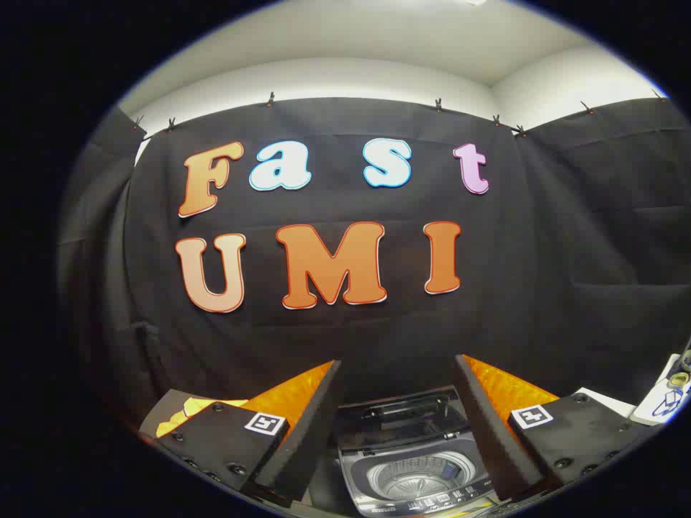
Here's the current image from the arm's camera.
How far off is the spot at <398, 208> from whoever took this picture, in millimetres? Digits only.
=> 813
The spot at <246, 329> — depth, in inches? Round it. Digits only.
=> 29
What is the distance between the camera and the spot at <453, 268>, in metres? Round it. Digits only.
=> 0.84
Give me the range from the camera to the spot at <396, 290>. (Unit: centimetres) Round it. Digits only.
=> 81
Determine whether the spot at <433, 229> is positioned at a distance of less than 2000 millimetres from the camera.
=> yes
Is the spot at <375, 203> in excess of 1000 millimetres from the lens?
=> no
